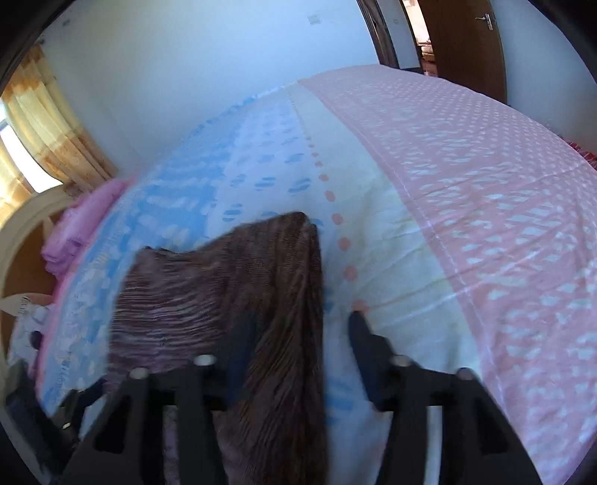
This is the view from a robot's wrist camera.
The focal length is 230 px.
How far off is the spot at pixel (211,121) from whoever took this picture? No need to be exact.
1015 millimeters

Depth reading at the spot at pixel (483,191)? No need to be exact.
175 millimeters

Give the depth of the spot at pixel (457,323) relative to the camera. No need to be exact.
125 millimeters

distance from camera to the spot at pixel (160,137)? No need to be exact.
1689 millimeters

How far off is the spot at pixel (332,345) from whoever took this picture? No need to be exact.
150 millimeters

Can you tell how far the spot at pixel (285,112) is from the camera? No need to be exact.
557 millimeters

